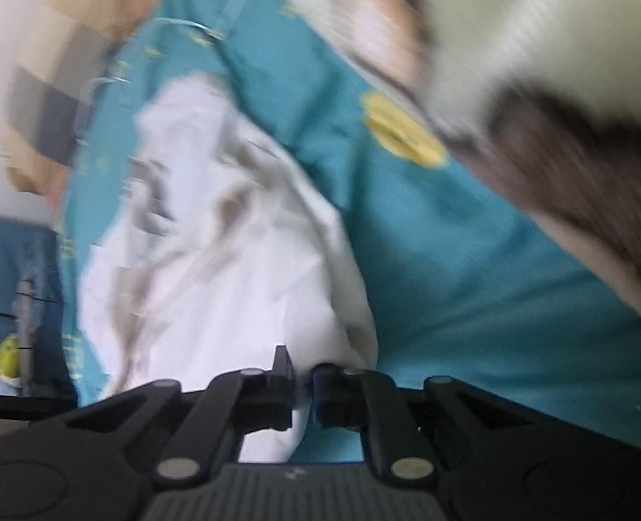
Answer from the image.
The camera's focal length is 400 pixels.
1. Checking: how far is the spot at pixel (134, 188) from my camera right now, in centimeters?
38.2 centimeters
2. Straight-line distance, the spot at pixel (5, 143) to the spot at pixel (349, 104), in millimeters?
1100 millimeters
